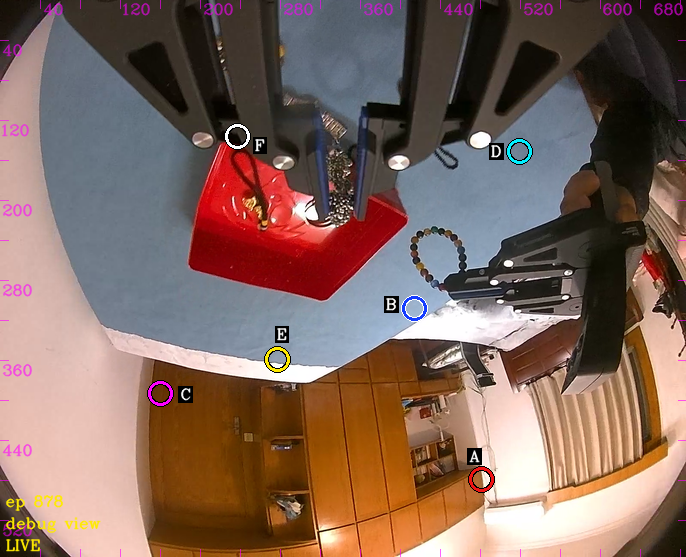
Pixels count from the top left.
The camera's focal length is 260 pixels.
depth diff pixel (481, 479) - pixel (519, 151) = 193 centimeters
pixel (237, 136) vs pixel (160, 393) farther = pixel (160, 393)
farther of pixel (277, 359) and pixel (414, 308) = pixel (277, 359)
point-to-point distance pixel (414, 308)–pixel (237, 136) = 67 centimeters
